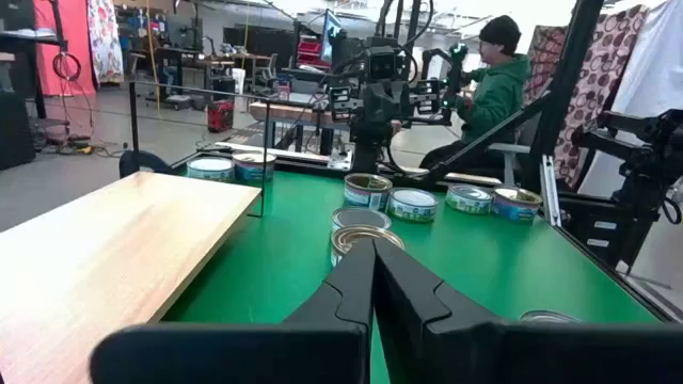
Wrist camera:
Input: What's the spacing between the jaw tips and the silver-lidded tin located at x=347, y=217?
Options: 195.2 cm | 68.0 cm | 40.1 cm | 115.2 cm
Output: 40.1 cm
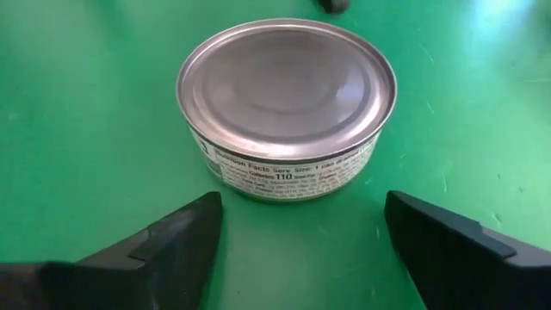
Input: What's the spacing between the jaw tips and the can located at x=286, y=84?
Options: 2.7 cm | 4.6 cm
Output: 4.6 cm
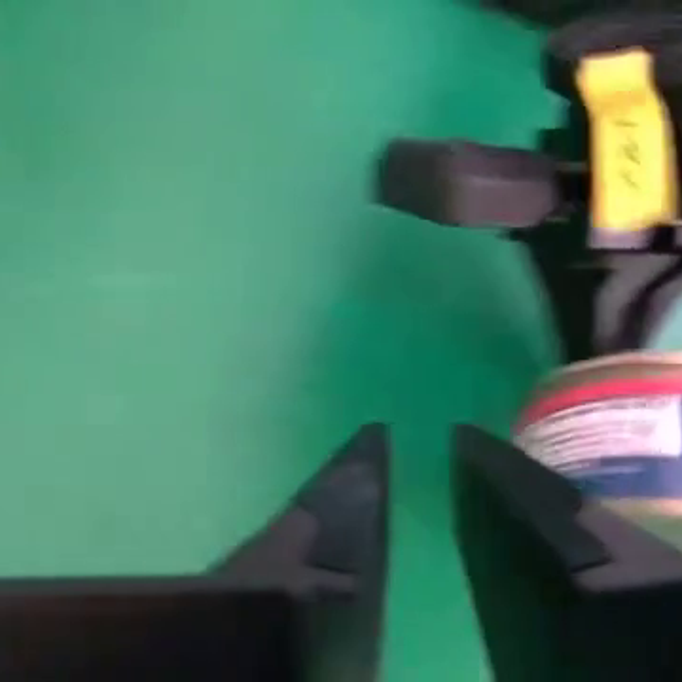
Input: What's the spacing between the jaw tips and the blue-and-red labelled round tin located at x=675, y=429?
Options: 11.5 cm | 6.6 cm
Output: 6.6 cm
